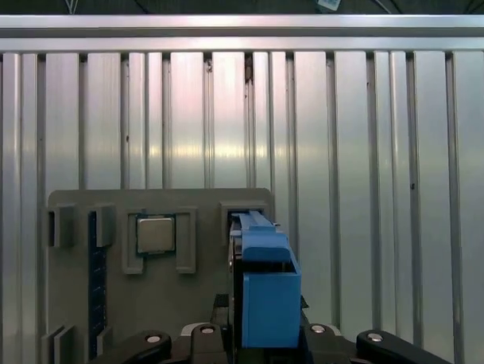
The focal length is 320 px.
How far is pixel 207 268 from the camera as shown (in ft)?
0.942

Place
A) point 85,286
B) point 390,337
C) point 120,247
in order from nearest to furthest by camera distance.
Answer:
point 390,337 → point 85,286 → point 120,247

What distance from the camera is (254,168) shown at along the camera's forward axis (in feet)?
1.004

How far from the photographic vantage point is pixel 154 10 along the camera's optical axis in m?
1.158

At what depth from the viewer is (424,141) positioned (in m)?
0.313

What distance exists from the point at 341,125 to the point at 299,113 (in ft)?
0.140

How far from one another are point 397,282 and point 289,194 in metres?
0.136

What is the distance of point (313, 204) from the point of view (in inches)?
12.01

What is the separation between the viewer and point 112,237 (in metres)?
0.284

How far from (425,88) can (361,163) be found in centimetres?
10.0

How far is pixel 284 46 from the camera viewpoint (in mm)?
310

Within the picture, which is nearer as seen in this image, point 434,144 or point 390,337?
point 390,337

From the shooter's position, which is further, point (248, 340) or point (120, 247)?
point (120, 247)

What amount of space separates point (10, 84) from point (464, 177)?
45.3 centimetres

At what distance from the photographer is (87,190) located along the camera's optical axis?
0.943ft

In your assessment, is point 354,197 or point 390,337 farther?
point 354,197

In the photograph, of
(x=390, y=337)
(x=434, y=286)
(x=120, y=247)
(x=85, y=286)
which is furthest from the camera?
(x=434, y=286)

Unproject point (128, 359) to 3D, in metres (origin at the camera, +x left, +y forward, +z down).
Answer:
(0.034, 0.093, 0.054)

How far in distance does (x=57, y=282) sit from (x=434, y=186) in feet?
1.217

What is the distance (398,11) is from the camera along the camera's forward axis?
120.6 cm

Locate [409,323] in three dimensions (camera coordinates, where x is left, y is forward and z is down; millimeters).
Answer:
(-163, 304, 137)

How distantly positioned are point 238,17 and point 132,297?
285 millimetres

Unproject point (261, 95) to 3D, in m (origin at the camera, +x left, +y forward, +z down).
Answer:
(-0.018, 0.308, -0.083)
